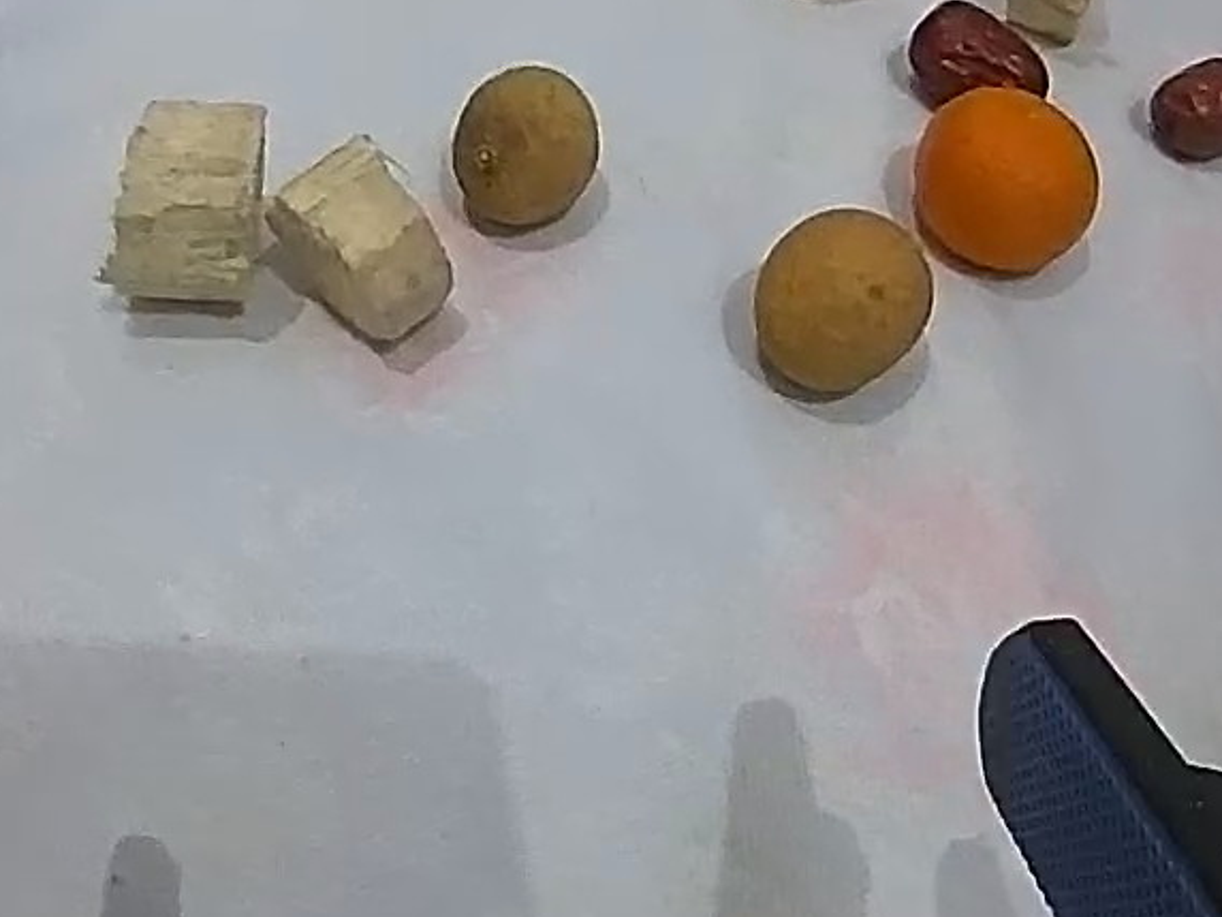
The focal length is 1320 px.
<question>What's the brown round fruit @ (847, 289)'s width in cm?</question>
<answer>2.8 centimeters</answer>
